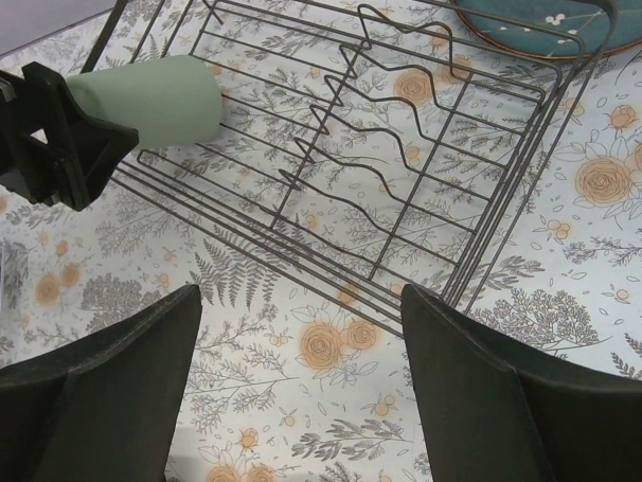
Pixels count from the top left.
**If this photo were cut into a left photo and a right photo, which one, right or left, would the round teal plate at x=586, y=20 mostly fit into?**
Right.

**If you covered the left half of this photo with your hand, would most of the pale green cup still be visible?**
No.

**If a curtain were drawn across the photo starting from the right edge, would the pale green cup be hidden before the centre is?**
No.

